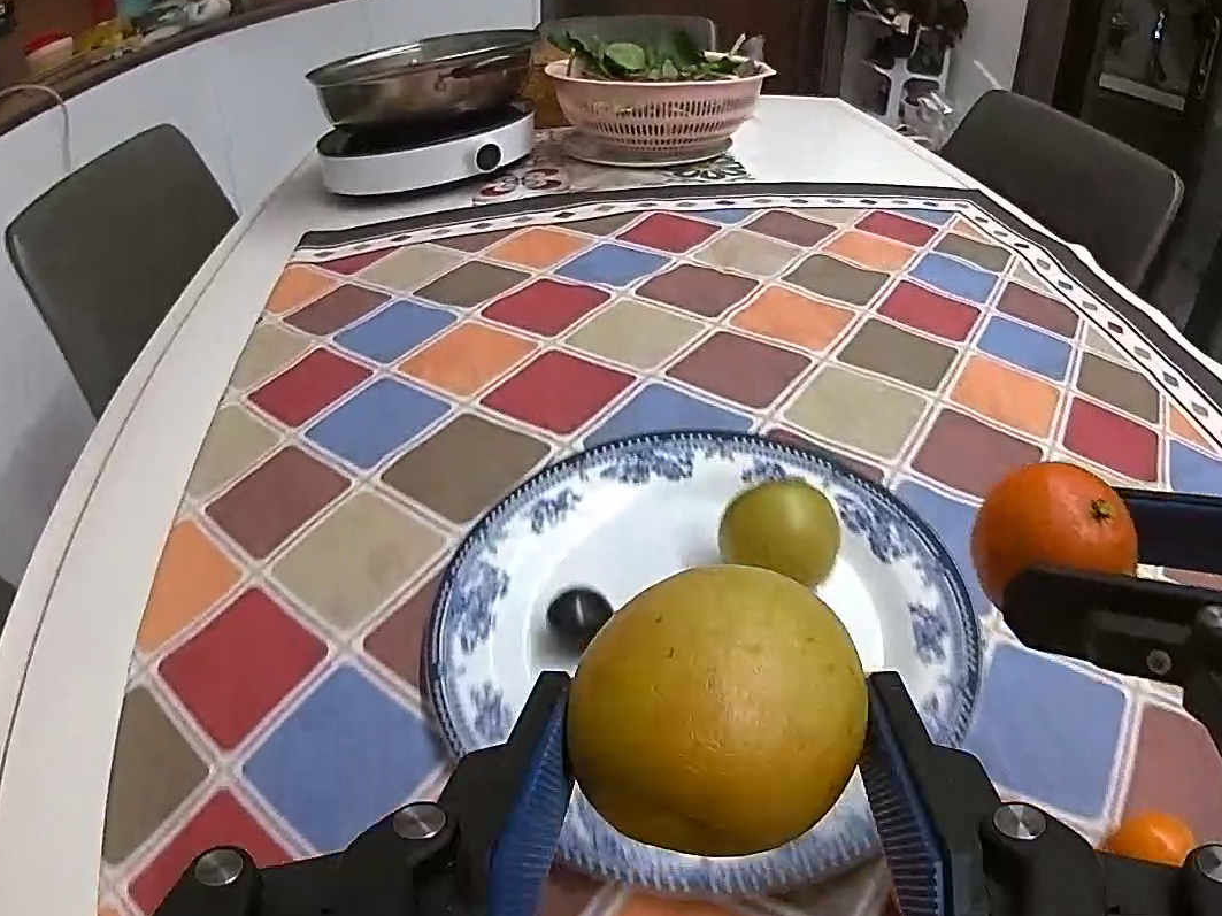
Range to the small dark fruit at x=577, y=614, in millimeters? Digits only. 256
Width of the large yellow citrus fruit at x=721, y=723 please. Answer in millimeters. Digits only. 47
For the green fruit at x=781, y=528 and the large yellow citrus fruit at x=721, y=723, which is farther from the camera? green fruit
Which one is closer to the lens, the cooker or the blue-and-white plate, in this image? blue-and-white plate
